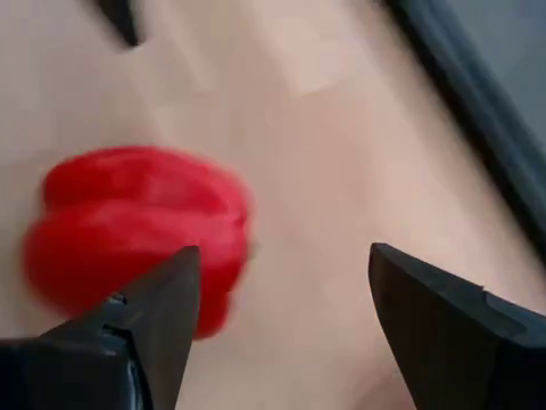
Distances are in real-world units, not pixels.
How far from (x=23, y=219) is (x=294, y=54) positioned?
0.19 m

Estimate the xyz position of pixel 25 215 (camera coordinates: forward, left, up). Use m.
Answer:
(0.176, 0.124, -0.005)

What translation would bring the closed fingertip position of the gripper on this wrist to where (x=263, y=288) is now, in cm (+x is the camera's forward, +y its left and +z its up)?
(9.0, 0.8, -2.6)

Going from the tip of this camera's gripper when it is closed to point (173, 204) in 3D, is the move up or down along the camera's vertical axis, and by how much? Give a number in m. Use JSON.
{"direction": "up", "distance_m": 0.019}

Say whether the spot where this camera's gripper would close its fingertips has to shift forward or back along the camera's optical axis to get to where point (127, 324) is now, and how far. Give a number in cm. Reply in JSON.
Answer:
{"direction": "back", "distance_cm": 4.8}

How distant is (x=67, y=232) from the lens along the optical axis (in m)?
0.12

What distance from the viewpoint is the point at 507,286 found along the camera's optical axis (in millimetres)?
244

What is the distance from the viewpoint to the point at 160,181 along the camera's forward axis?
0.13m

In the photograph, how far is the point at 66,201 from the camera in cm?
13.1

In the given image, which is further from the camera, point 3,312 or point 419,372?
point 3,312

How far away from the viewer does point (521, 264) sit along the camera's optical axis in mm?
252

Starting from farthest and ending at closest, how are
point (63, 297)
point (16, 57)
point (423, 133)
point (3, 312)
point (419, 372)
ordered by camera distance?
point (423, 133), point (16, 57), point (3, 312), point (63, 297), point (419, 372)

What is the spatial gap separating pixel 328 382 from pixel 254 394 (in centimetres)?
4.0

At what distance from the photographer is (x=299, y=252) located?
8.32 inches

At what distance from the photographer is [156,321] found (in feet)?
0.23

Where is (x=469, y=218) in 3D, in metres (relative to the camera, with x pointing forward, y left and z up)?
(0.252, -0.128, -0.009)

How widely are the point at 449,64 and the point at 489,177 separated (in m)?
0.09

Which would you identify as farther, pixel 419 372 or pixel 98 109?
pixel 98 109

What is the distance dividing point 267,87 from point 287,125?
2.9 cm

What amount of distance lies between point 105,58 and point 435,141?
0.22 meters

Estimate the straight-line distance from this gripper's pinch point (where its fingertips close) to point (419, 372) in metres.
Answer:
0.04

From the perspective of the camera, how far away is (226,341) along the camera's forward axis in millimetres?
186

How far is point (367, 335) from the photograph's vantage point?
0.21 meters

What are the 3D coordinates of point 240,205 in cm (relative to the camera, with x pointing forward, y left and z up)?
(14.3, 1.3, 0.0)

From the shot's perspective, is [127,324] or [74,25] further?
[74,25]

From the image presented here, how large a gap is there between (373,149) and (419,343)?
0.18 m

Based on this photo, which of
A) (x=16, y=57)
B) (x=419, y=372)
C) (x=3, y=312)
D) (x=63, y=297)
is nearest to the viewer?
(x=419, y=372)
